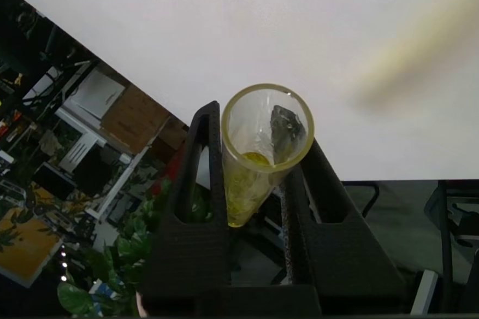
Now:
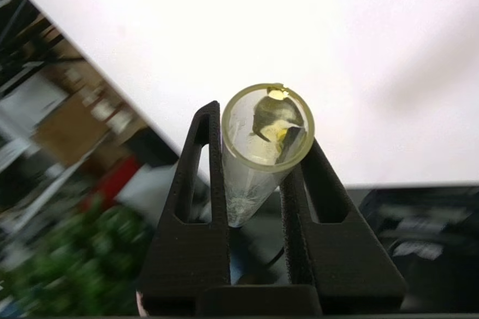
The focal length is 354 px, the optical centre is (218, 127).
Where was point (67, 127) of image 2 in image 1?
[130, 116]
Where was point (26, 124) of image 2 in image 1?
[93, 118]
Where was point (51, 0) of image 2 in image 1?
[48, 6]
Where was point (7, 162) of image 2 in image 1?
[83, 154]
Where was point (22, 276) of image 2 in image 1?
[110, 257]
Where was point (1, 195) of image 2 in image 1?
[83, 185]
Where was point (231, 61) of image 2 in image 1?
[233, 48]
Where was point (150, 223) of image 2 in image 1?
hidden
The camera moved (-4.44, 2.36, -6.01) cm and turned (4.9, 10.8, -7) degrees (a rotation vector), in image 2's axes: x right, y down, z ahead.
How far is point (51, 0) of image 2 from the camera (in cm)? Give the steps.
Same point in image 1: (48, 6)
Lens distortion: small
With the camera's turn undone = (48, 6) rotated by (-4.9, -10.8, 7) degrees = (-20, 2)
Shift in x = -20 − 51 = -71 px
Pixels from centre = -20 − 218 = -238 px
Depth = (focal length × move right − pixels from centre × move ahead) / shift = (354 × (-4.44) − (-238) × (-6.01)) / (-71) = (-1571.76 − 1430.38) / (-71) = -3002.14 / (-71) = 42.3 cm
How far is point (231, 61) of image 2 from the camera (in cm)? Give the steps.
Same point in image 1: (233, 48)
Lens distortion: small
With the camera's turn undone = (233, 48) rotated by (-4.9, -10.8, 7) degrees = (174, 77)
Shift in x = 174 − 231 = -57 px
Pixels from centre = 174 − 218 = -44 px
Depth = (focal length × move right − pixels from centre × move ahead) / shift = (354 × (-4.44) − (-44) × (-6.01)) / (-57) = (-1571.76 − 264.44) / (-57) = -1836.2 / (-57) = 32.2 cm
